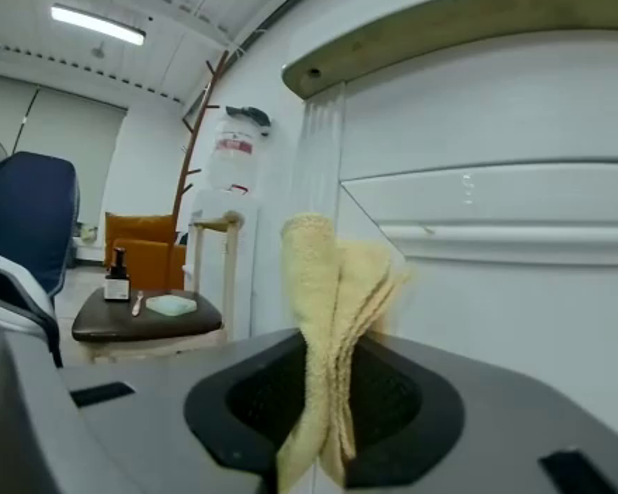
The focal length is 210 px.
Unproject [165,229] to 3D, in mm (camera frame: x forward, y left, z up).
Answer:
(1444, 1066, 111)

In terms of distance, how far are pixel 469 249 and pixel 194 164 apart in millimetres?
2739

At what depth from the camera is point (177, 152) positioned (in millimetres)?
3177

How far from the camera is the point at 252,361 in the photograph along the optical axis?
0.074 m

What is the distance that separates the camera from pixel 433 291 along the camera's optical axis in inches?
4.14

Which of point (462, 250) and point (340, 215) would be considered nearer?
point (462, 250)

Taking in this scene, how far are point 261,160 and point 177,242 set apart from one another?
1.425 metres

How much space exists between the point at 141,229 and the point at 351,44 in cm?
174.0

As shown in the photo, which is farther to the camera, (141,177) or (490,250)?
(141,177)

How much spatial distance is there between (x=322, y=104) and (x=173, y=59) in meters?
3.721

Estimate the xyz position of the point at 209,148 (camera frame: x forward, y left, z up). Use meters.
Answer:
(1.090, 0.573, 0.545)

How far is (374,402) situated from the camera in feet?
0.257

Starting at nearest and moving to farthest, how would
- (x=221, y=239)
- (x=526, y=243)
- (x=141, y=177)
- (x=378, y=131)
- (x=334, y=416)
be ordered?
(x=526, y=243)
(x=334, y=416)
(x=378, y=131)
(x=221, y=239)
(x=141, y=177)

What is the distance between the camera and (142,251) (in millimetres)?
1302

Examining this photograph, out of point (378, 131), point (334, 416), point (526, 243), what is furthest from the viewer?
point (378, 131)

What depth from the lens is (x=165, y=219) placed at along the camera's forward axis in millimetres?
1454

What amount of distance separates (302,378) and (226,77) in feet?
10.232

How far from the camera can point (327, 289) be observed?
98 millimetres

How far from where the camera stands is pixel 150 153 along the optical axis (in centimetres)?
291.3

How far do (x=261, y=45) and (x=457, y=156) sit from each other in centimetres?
251.6

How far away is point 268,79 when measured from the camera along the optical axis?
1302mm

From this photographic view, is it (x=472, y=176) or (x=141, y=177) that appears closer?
(x=472, y=176)

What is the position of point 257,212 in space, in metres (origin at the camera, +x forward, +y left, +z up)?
(1.115, 0.274, 0.179)
